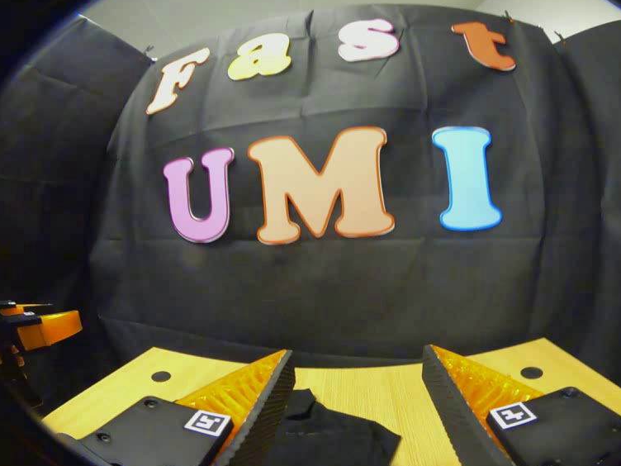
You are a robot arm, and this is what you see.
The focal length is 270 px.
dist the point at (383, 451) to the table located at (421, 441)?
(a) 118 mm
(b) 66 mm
b
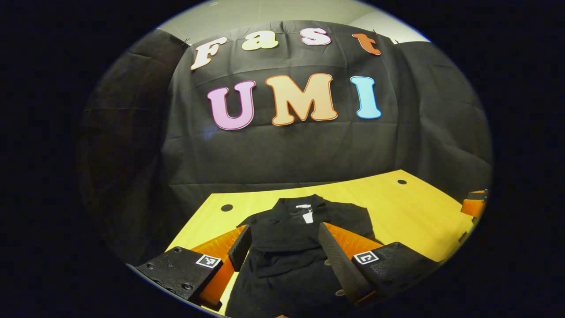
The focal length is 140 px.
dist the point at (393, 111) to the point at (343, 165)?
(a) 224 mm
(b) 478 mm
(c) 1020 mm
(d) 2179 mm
b
